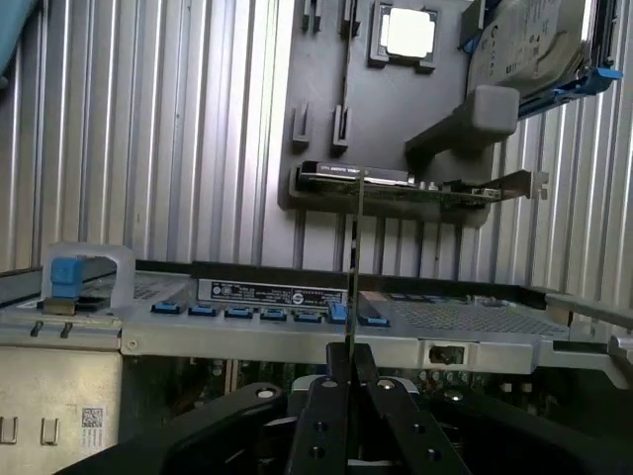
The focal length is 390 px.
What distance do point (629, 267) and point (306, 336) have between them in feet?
1.316

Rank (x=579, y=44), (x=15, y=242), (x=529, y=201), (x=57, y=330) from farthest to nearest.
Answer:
(x=529, y=201)
(x=15, y=242)
(x=579, y=44)
(x=57, y=330)

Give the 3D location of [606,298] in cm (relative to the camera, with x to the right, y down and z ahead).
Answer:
(31.2, 6.0, 41.3)

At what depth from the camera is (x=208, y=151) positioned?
362mm

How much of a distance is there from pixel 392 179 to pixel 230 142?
0.523 ft

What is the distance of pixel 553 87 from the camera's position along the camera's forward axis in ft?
0.839

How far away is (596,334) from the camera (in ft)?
0.807

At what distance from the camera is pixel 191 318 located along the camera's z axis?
216 millimetres

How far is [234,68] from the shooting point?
0.362 metres

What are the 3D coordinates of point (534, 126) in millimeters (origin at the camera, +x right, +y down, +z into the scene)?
(225, -119, 397)

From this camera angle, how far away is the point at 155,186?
0.358 m

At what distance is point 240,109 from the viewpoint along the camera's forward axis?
36.3 centimetres

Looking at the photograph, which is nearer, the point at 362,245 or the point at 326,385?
the point at 326,385

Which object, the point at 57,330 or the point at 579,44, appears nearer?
the point at 57,330

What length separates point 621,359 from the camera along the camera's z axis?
0.238 meters

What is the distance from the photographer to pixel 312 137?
1.190 ft

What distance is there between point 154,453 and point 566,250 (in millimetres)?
444

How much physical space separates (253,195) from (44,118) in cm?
19.8

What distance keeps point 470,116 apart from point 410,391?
19.1 centimetres

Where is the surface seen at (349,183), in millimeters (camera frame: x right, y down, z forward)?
(26, -45, 297)

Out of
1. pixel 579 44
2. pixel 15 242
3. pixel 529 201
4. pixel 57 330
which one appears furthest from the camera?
pixel 529 201

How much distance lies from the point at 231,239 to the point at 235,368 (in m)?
0.118

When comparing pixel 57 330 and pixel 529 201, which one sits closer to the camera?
pixel 57 330
